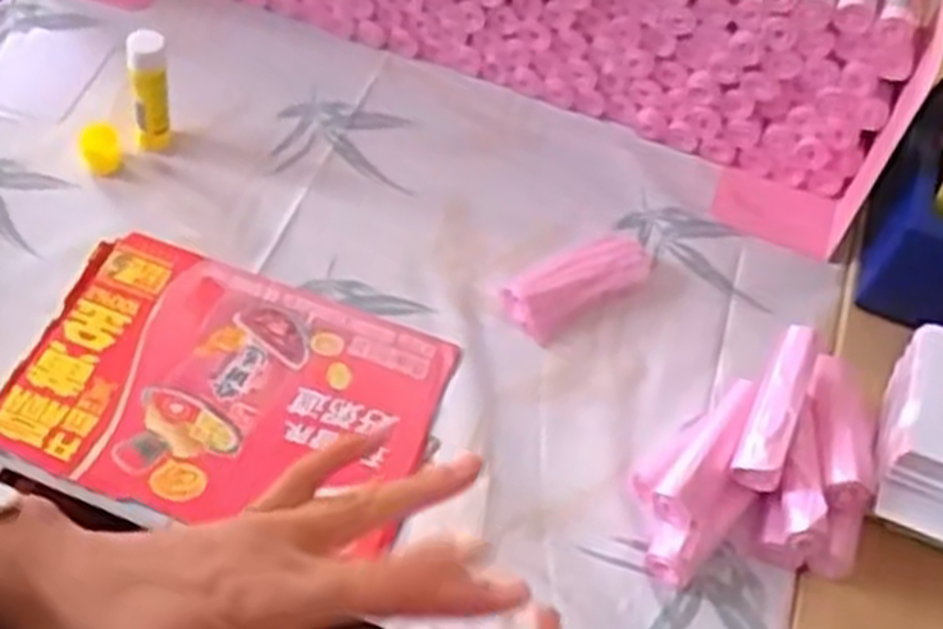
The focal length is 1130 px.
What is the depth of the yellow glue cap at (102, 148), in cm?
91.1
